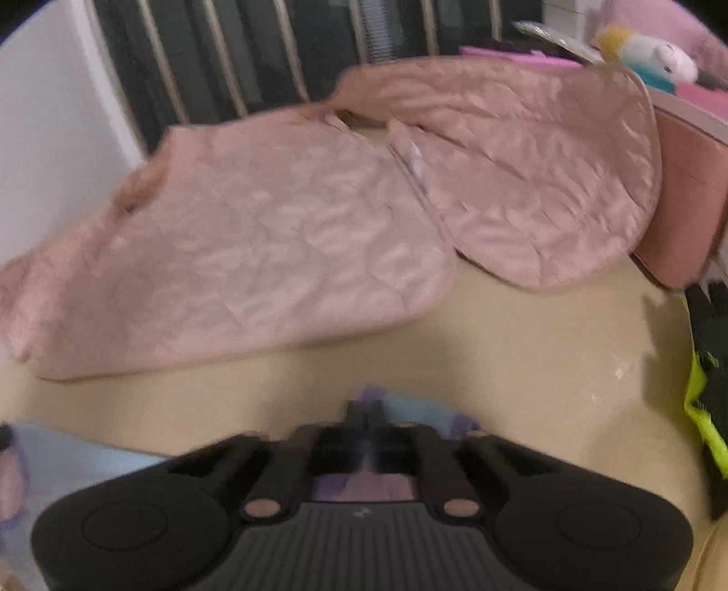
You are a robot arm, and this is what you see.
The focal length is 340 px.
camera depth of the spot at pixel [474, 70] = 0.325 m
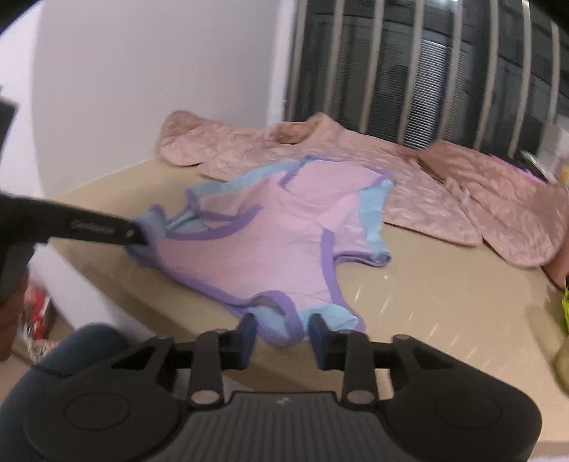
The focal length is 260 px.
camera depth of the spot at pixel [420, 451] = 0.035 m
